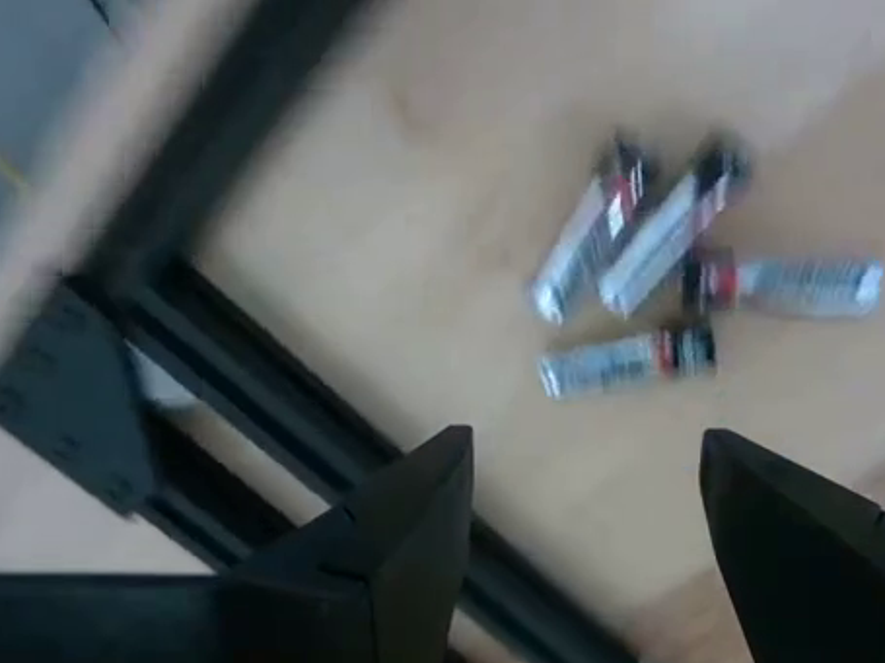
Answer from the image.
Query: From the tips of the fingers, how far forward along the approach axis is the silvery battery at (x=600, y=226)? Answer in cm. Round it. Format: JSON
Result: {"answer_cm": 7}
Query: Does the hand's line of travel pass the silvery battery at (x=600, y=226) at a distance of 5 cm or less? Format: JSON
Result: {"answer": true}
